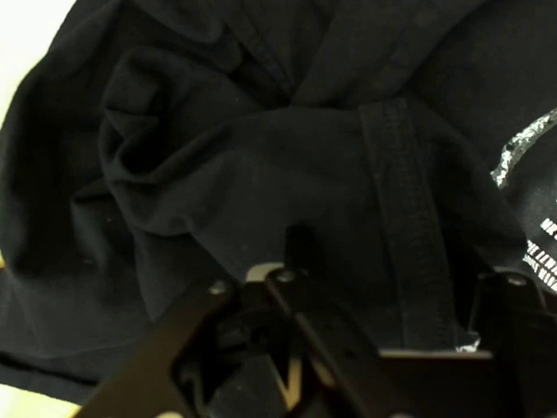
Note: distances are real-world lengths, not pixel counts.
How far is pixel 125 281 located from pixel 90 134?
71 millimetres

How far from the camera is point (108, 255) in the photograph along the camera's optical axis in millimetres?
198

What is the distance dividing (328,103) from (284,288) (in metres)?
0.09

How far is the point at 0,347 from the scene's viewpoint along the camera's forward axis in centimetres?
23.7

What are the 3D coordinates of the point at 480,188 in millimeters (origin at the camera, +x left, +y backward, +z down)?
(-79, -164, -8)

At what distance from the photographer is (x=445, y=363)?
0.299 ft

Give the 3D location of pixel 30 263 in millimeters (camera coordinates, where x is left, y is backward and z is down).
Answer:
(109, -193, 24)

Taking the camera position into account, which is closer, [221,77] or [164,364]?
[164,364]

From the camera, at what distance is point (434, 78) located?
182 millimetres

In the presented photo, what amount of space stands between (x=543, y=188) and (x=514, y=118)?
50 mm

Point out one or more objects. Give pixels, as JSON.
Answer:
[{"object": "stitched band", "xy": [411, 232]}]

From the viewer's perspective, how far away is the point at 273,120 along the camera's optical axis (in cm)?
16.5

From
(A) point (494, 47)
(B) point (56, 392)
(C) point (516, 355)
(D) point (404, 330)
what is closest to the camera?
(C) point (516, 355)

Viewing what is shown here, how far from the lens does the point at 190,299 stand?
0.363 ft

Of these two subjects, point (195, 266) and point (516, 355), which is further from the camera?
point (195, 266)

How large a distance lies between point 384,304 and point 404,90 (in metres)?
0.09

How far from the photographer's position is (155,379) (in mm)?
84

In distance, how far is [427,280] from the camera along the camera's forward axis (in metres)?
0.13
